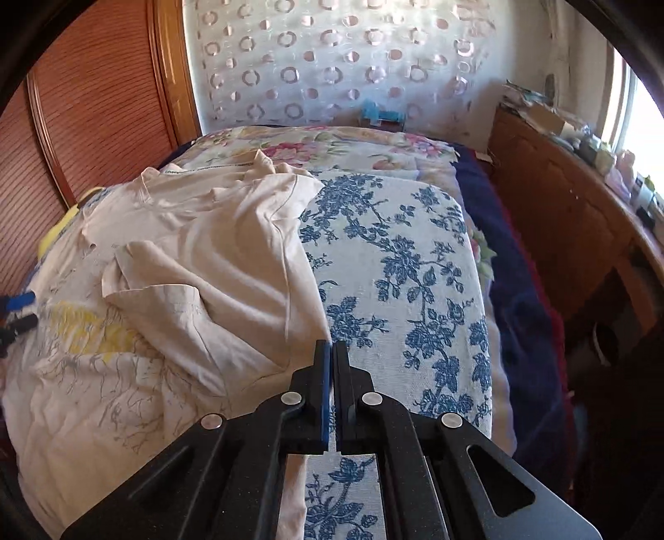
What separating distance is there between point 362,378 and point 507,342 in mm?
423

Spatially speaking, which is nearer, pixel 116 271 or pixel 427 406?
pixel 427 406

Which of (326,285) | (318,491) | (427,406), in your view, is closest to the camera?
(318,491)

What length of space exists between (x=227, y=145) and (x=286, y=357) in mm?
1197

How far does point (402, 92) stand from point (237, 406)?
1984 mm

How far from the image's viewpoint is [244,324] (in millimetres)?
148

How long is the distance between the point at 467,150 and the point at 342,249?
1242 millimetres

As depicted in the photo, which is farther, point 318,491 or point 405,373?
point 405,373

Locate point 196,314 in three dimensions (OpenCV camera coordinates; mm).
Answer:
(-82, 19, 146)

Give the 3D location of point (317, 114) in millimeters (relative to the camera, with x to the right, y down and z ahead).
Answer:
(-86, -1264, 1631)

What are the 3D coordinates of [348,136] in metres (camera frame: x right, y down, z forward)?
(0.090, -0.669, 1.034)

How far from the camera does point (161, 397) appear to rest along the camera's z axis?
0.128 metres

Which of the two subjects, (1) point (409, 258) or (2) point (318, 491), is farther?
(1) point (409, 258)

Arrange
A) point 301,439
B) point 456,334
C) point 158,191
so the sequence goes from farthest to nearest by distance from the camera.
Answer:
1. point 158,191
2. point 456,334
3. point 301,439

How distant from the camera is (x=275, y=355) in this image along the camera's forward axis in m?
0.140

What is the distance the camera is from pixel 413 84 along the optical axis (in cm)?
133.5

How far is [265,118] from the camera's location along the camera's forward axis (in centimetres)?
169.0

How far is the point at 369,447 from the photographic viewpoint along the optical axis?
0.217ft

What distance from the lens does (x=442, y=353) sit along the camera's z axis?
0.504 feet

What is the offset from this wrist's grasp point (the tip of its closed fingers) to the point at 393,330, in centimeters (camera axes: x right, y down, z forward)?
(4.1, -0.6, 3.6)

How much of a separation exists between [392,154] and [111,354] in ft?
3.447

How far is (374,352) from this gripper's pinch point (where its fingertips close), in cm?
3.8

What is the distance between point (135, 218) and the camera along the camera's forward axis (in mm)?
256

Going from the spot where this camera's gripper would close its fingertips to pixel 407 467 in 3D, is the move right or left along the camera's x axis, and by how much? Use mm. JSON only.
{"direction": "right", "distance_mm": 18}

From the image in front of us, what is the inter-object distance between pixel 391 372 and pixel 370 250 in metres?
0.104

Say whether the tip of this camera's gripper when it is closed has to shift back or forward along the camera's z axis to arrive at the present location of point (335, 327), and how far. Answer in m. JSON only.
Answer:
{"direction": "forward", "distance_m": 0.038}

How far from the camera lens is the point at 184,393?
129 mm
